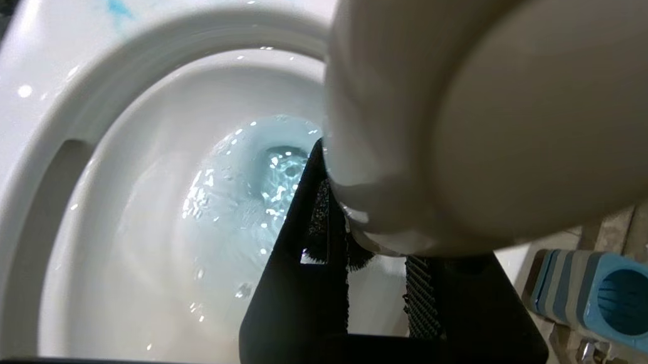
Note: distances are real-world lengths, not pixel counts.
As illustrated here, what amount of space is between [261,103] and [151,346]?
0.242 meters

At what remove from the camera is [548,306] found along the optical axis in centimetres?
57.5

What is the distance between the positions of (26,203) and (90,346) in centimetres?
13.3

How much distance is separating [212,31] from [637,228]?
677mm

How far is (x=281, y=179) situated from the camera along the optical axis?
45.9 cm

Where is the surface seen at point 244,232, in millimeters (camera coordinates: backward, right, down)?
(-429, -84, 53)

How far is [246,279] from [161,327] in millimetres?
88

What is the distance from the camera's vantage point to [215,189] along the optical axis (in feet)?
1.363

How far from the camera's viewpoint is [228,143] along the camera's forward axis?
40.9 cm

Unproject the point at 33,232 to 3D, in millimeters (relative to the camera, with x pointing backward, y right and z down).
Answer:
(-287, -204, 35)

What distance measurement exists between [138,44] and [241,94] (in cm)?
10.1

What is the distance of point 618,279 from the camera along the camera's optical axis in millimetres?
501

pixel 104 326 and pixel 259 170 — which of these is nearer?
pixel 104 326

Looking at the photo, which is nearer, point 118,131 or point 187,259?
point 118,131

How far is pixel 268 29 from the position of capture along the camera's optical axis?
0.963 feet

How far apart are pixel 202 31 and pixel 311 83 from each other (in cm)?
9.5

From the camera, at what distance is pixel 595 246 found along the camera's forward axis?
2.029 feet

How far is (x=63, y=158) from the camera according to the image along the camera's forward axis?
0.294 metres

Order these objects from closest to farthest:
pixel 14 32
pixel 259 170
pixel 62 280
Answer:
pixel 14 32 < pixel 62 280 < pixel 259 170

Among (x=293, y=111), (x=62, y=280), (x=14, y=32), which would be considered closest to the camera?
(x=14, y=32)

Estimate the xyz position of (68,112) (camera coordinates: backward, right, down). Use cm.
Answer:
(-27.9, -17.7, -4.8)

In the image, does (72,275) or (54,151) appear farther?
(72,275)

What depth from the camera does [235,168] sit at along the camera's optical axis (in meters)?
0.426
